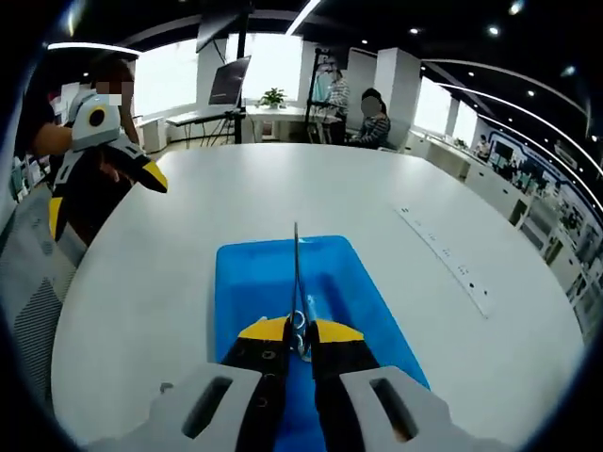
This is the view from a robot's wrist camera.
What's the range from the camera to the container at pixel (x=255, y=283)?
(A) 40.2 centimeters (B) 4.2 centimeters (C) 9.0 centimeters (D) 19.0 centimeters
(D) 19.0 centimeters
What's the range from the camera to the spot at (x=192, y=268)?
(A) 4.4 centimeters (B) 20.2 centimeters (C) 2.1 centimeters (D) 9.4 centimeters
(B) 20.2 centimeters
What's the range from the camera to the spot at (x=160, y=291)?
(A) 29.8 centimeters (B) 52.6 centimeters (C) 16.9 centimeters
(C) 16.9 centimeters
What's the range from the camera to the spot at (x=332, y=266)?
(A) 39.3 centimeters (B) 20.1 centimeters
(B) 20.1 centimeters
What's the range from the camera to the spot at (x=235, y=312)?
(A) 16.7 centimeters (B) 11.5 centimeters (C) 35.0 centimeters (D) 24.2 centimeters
(A) 16.7 centimeters
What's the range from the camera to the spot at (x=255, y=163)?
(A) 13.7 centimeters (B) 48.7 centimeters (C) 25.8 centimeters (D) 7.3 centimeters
(B) 48.7 centimeters
